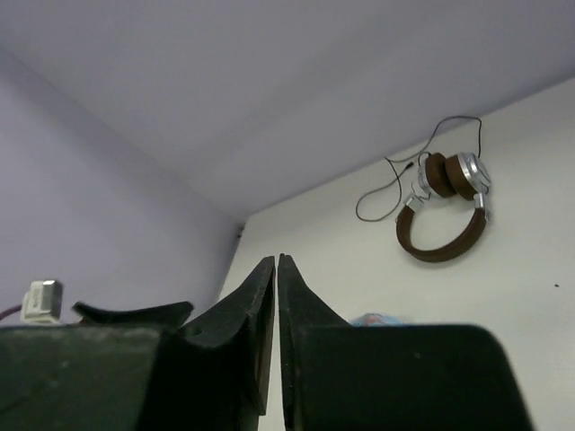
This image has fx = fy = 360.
farther object (the point at [541, 300] | the point at [482, 234]) = The point at [482, 234]
depth reading for the point at [70, 208] = 84 cm
spatial distance the point at [325, 123] to the point at [482, 234] = 41 cm
